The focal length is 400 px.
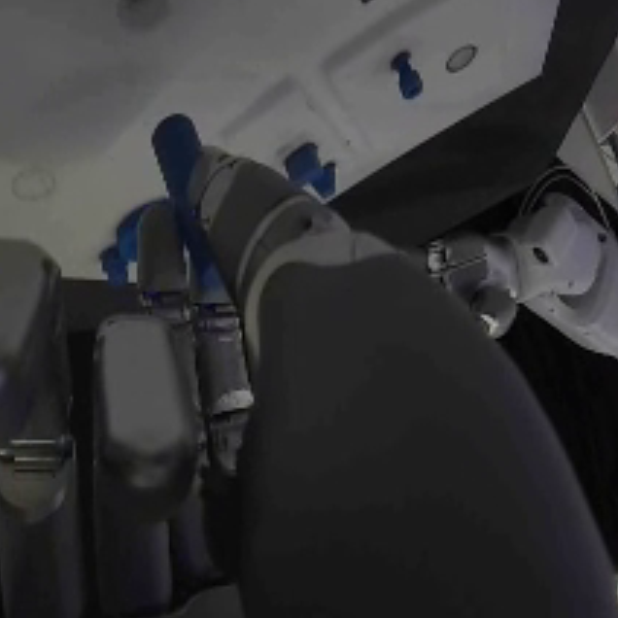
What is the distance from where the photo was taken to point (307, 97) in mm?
214

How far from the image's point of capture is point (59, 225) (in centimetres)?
20.8

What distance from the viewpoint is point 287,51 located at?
0.18 metres

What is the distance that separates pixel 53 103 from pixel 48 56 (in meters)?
0.02

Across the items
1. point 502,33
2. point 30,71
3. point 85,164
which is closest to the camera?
point 30,71

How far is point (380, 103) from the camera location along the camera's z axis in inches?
9.69

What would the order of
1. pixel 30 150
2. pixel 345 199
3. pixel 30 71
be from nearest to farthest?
pixel 30 71 < pixel 30 150 < pixel 345 199

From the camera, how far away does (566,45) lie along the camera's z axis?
26.2 centimetres

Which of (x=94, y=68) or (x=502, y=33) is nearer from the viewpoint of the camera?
(x=94, y=68)

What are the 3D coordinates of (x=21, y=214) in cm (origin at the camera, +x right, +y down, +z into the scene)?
(-15.7, -4.5, 18.0)

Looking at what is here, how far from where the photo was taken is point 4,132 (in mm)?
121

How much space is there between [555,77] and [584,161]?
1.44 meters

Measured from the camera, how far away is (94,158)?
17.4 cm

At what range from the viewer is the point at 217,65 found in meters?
0.17

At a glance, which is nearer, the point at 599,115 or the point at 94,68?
the point at 94,68

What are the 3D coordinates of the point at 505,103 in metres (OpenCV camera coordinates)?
(0.183, -0.156, 0.325)

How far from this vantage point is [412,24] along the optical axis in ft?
0.60

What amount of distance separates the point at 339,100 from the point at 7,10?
0.593 ft

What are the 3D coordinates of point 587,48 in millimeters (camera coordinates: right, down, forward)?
(251, -193, 277)

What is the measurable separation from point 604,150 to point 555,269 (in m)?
1.60

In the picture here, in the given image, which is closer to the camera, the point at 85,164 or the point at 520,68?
the point at 85,164

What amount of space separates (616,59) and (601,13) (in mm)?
1406

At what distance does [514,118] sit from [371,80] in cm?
23.6
